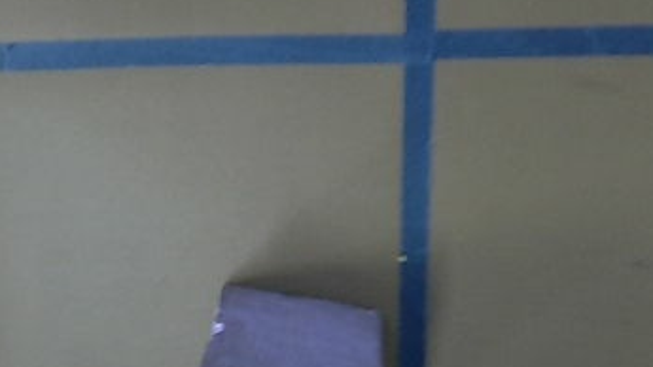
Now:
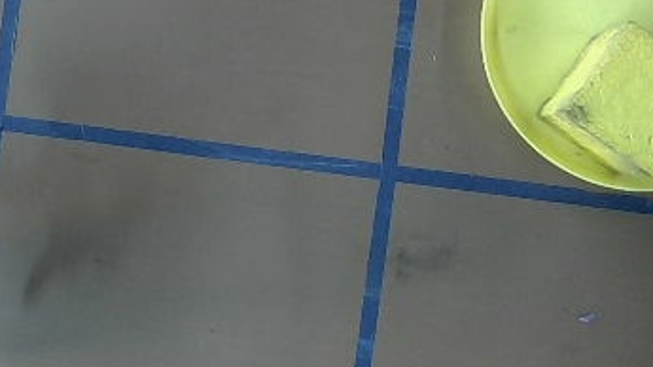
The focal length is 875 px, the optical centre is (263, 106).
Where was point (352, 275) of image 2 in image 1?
out of view
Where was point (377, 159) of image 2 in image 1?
out of view
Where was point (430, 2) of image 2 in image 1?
out of view
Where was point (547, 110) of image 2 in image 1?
out of view
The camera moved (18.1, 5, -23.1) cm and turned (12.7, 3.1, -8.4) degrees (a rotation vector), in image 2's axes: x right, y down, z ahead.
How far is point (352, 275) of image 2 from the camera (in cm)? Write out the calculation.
In image 1: out of view, so can't triangulate
Depth: about 52.5 cm
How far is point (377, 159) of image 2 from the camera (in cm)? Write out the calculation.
In image 1: out of view, so can't triangulate
Depth: about 52.5 cm
